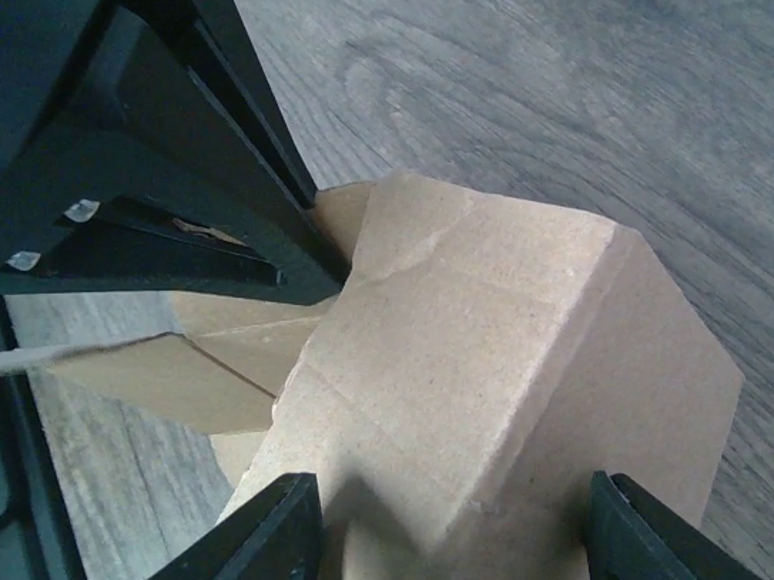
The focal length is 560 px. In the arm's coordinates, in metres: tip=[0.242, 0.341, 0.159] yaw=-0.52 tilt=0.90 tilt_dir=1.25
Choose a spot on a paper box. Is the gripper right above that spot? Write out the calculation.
Paper box: at (509, 348)
Where the gripper would land: (454, 507)
Gap right in the picture ~ 0.013 m
Gap up in the picture ~ 0.022 m
Picture right, in the arm's axes = (cos(yaw), sin(yaw)) = (cos(-0.52), sin(-0.52)) = (0.868, -0.497)
Picture up, in the arm's axes = (-sin(yaw), cos(yaw)) = (0.497, 0.868)
Move = gap right * picture right + gap up * picture up = 0.013 * (0.868, -0.497) + 0.022 * (0.497, 0.868) = (0.022, 0.013) m
New position = tip + move = (0.242, 0.341) + (0.022, 0.013) = (0.264, 0.354) m
Length of the move = sqrt(0.022**2 + 0.013**2) = 0.026 m
Lined up (within 0.02 m)? 0.026 >= 0.02, so no
